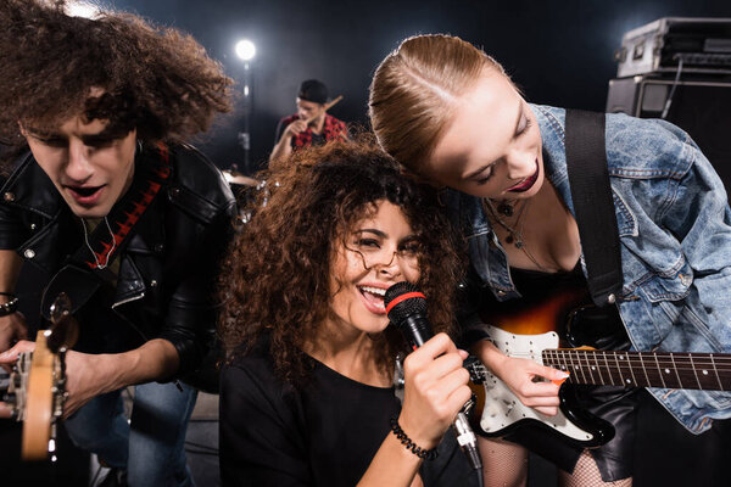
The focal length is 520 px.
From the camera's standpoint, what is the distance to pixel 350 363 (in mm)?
1543

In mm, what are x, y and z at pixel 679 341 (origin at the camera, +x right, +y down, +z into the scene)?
(968, 303, 1609)

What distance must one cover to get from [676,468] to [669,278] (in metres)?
1.57

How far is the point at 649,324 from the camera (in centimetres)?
156

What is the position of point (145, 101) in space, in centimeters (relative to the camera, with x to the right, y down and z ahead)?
(-64, -42, 153)

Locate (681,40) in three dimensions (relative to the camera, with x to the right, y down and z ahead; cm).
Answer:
(177, -114, 292)

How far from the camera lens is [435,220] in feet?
5.01

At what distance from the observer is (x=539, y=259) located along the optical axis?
66.1 inches

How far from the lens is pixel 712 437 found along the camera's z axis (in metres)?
2.47

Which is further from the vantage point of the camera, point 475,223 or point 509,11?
point 509,11

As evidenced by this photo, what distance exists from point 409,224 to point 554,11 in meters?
6.73

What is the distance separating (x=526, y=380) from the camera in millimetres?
1608

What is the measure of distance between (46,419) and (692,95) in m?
3.32

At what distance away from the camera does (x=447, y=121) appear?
1154mm

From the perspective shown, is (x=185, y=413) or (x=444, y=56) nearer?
(x=444, y=56)

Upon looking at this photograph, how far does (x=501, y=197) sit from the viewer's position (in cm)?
136

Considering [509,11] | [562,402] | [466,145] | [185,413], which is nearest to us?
[466,145]

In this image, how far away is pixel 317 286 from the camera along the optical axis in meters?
1.51

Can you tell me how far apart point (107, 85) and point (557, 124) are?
1.25 metres

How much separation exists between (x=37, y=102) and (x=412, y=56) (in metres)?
0.94

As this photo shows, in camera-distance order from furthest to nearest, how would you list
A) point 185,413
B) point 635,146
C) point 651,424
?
1. point 651,424
2. point 185,413
3. point 635,146

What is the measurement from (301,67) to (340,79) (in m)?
0.60

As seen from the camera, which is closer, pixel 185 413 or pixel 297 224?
pixel 297 224
